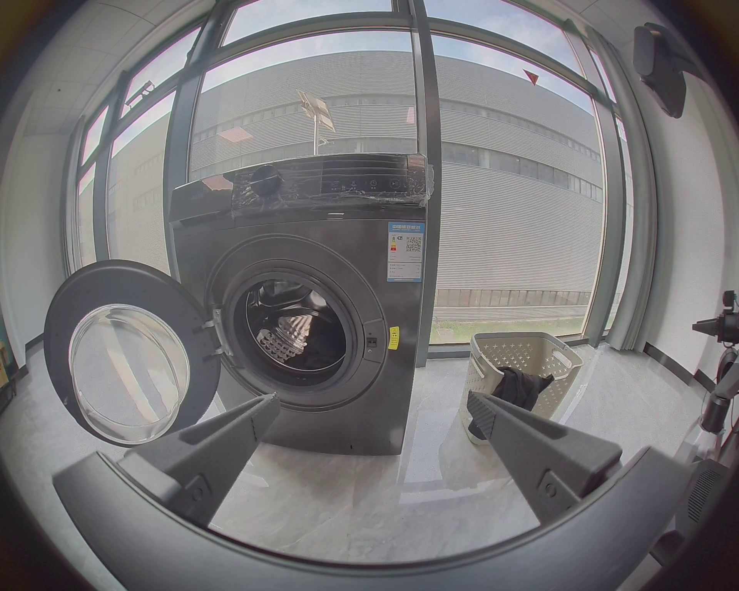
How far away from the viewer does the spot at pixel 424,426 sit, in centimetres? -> It's about 67.4 centimetres away.
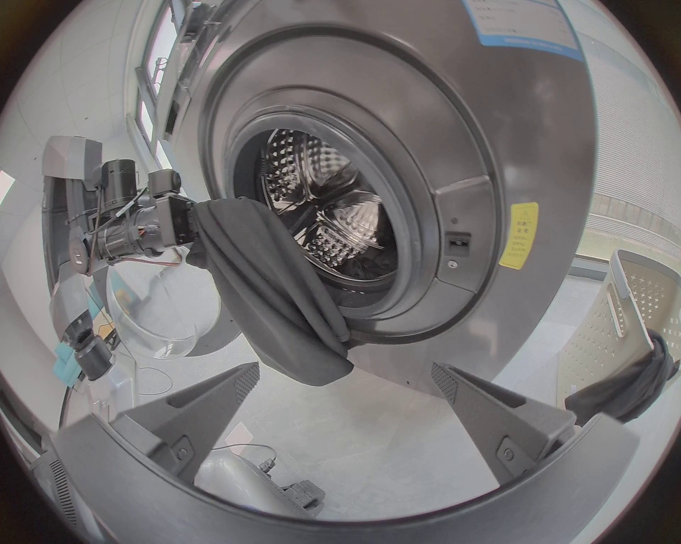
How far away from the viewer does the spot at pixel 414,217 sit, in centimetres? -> It's about 14.5 centimetres away.
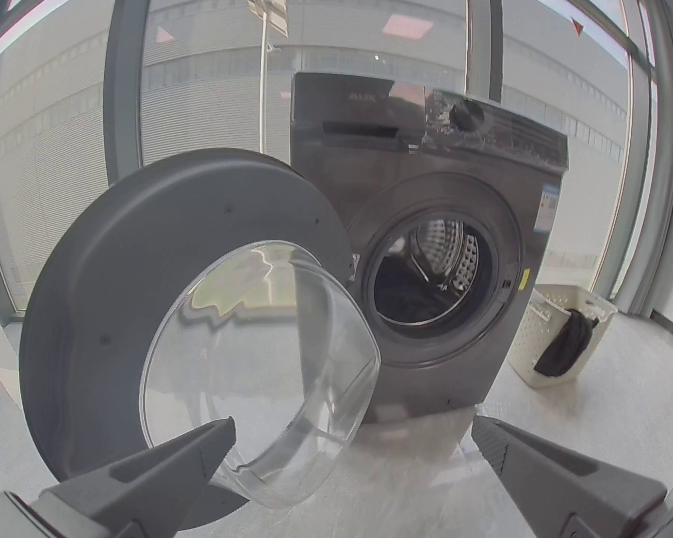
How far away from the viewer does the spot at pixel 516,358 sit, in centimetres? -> It's about 84.4 centimetres away.
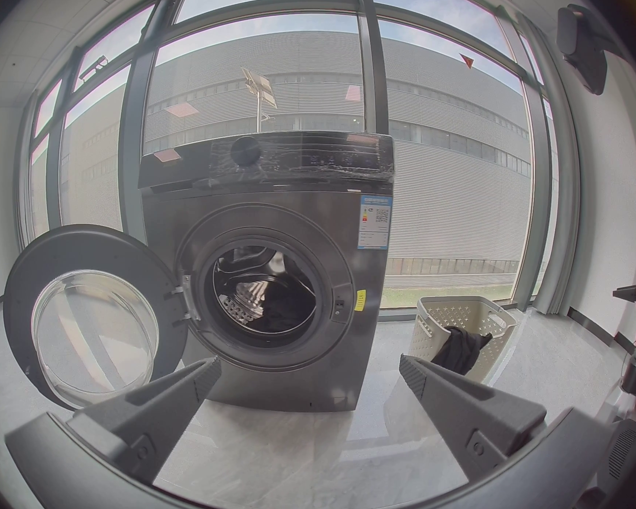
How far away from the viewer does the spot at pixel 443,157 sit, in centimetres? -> It's about 92.2 centimetres away.
